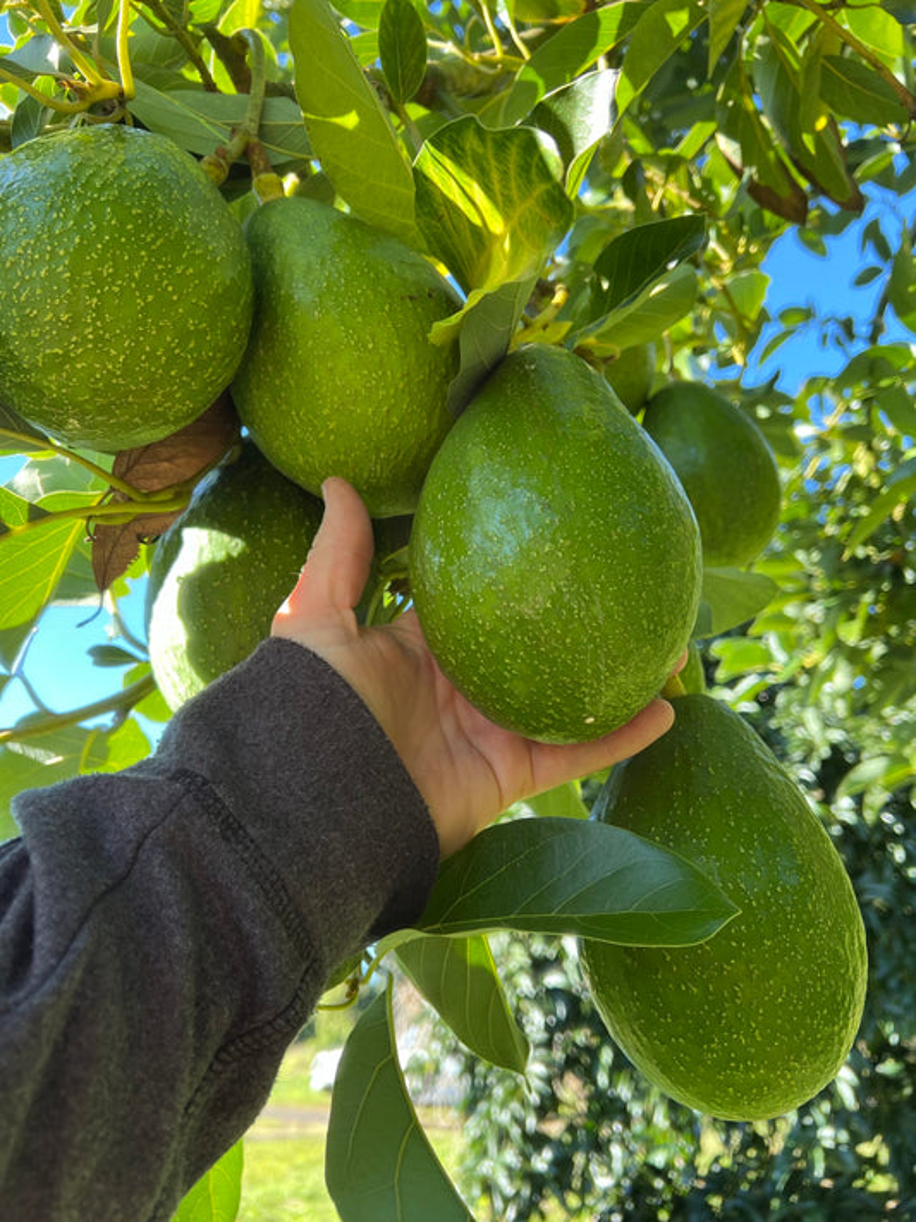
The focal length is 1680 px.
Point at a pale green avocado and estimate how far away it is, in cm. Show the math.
Position in the image: (763, 958)
Opposite edges: (708, 696), (757, 1119)
Apparent size = sqrt((757 - 708)^2 + (1119 - 696)^2) = 426 px
Real size: about 15.6 cm
Depth = focal length * real size / apparent size = 1680 * 15.6 / 426 = 61.5 cm
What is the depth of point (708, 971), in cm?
60.2
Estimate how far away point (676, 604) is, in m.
0.565
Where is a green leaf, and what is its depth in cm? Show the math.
Position in the image: (573, 887)
Opposite edges: (439, 877), (731, 904)
Apparent size = sqrt((731 - 439)^2 + (904 - 877)^2) = 293 px
Real size: about 9.7 cm
Depth = focal length * real size / apparent size = 1680 * 9.7 / 293 = 55.6 cm
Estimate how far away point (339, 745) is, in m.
0.566
